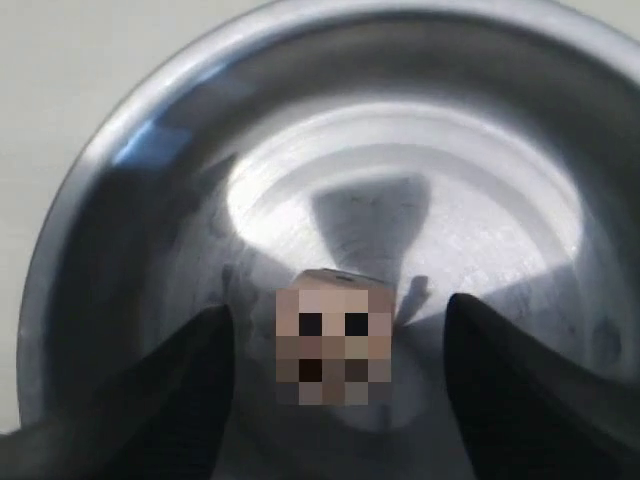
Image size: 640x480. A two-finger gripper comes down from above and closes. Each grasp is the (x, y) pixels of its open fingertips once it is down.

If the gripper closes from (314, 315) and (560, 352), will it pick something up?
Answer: No

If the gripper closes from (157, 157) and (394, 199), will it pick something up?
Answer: No

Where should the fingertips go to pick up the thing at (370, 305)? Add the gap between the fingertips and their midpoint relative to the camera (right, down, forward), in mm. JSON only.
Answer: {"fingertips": [[253, 319], [428, 325]], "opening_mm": 52, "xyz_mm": [6, 30, 147]}

